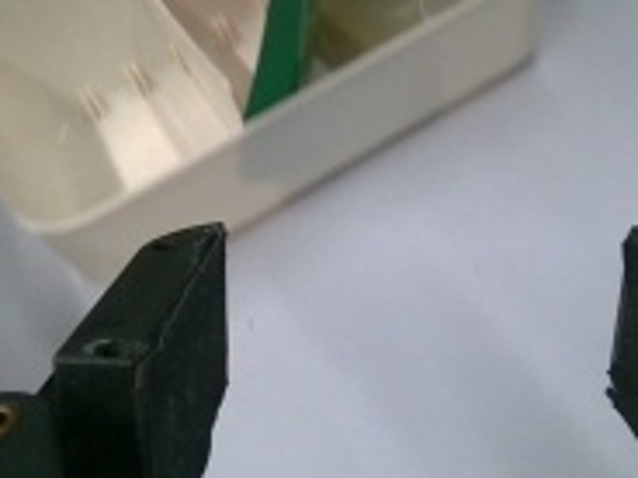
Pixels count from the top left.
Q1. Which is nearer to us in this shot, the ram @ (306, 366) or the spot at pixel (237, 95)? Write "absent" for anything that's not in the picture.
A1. absent

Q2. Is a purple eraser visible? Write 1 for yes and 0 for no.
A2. 0

